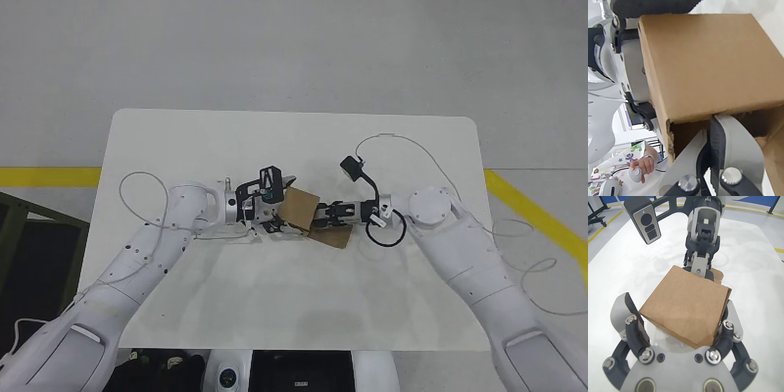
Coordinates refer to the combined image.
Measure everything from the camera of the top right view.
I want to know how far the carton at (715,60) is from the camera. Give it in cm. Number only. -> 11.1
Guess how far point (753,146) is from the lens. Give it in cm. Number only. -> 8.9
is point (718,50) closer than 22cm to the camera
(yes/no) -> Yes.
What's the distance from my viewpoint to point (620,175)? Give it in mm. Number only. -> 899
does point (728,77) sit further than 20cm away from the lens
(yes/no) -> No.
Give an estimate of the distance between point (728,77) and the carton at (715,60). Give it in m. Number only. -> 0.014
